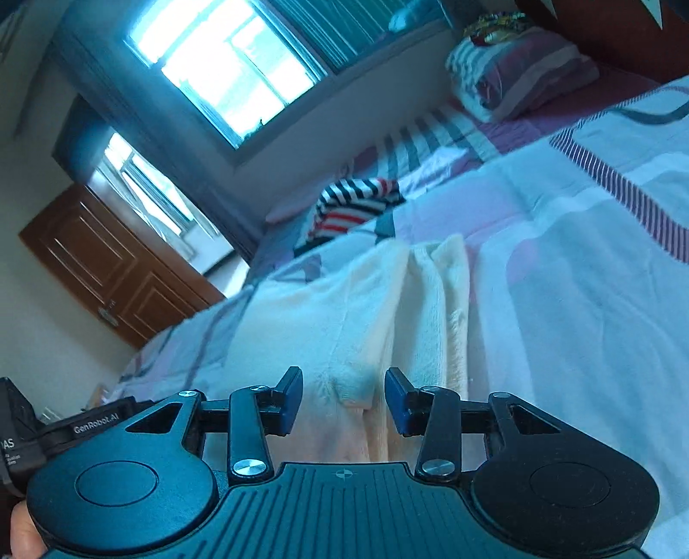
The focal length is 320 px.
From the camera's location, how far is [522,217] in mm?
231

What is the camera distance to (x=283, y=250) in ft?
4.661

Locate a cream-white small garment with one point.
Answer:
(344, 318)

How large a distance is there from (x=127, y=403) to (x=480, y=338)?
0.226 metres

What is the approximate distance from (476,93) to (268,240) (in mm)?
1238

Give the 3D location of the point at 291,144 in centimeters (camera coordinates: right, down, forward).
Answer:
(-30.4, -90.2, 174.1)

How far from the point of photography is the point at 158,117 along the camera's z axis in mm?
1573

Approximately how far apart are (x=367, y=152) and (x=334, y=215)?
0.965 m

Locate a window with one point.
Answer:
(224, 72)

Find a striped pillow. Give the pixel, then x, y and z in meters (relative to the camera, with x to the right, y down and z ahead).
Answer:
(516, 72), at (0.592, -0.767, 0.782)

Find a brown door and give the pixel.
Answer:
(112, 262)

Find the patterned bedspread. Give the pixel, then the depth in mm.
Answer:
[581, 267], 168 mm

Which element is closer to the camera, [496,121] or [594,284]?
[594,284]

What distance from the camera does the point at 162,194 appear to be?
3774 millimetres

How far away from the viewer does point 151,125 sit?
5.038 feet

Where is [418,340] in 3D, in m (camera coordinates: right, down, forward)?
(0.045, 0.026, 0.192)

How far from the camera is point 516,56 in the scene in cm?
74.9

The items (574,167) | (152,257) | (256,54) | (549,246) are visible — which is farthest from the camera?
(152,257)

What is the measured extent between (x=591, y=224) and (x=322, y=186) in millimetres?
1559

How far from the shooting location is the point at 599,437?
0.105 m

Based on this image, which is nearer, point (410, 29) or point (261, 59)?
point (410, 29)

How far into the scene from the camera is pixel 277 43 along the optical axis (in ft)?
5.118
